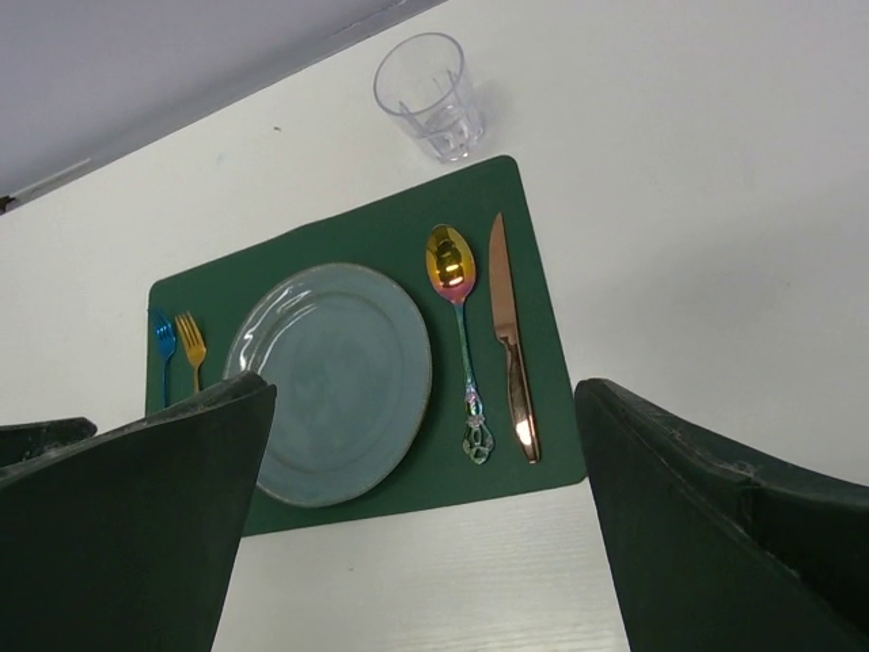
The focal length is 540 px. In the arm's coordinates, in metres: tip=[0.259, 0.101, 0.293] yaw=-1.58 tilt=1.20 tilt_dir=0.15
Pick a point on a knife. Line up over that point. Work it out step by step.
Knife: pixel (505, 318)
Where the gripper would land: (569, 450)
Error right in the image ≈ -0.044 m
Error up in the image ≈ 0.109 m
Image right, in the arm's axes = (cos(yaw), sin(yaw)) = (cos(-1.58), sin(-1.58)) = (-0.009, -1.000)
Image up, in the arm's axes = (-sin(yaw), cos(yaw)) = (1.000, -0.009)
Move = error right · image right + error up · image up = -0.044 · (-0.009, -1.000) + 0.109 · (1.000, -0.009) = (0.109, 0.043) m
Target = tip + move = (0.259, 0.101) + (0.109, 0.043) = (0.368, 0.144) m
Length of the move = √(0.109² + 0.043²) = 0.117 m
Lined up already (within 0.02 m)? 0.117 ≥ 0.02, so no
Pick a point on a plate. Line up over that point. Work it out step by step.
Plate: pixel (336, 336)
Where the gripper would land: (569, 450)
Error right in the image ≈ -0.206 m
Error up in the image ≈ 0.109 m
Image right, in the arm's axes = (cos(yaw), sin(yaw)) = (cos(-1.58), sin(-1.58)) = (-0.009, -1.000)
Image up, in the arm's axes = (-sin(yaw), cos(yaw)) = (1.000, -0.009)
Move = error right · image right + error up · image up = -0.206 · (-0.009, -1.000) + 0.109 · (1.000, -0.009) = (0.111, 0.205) m
Target = tip + move = (0.259, 0.101) + (0.111, 0.205) = (0.370, 0.306) m
Length of the move = √(0.111² + 0.205²) = 0.233 m
Lined up already (within 0.02 m)? 0.233 ≥ 0.02, so no
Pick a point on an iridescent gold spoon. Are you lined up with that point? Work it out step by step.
Iridescent gold spoon: pixel (451, 265)
Where the gripper would land: (569, 450)
Error right in the image ≈ -0.085 m
Error up in the image ≈ 0.156 m
Image right, in the arm's axes = (cos(yaw), sin(yaw)) = (cos(-1.58), sin(-1.58)) = (-0.009, -1.000)
Image up, in the arm's axes = (-sin(yaw), cos(yaw)) = (1.000, -0.009)
Move = error right · image right + error up · image up = -0.085 · (-0.009, -1.000) + 0.156 · (1.000, -0.009) = (0.157, 0.084) m
Target = tip + move = (0.259, 0.101) + (0.157, 0.084) = (0.416, 0.185) m
Length of the move = √(0.157² + 0.084²) = 0.178 m
Lined up (within 0.02 m)? 0.178 ≥ 0.02, so no
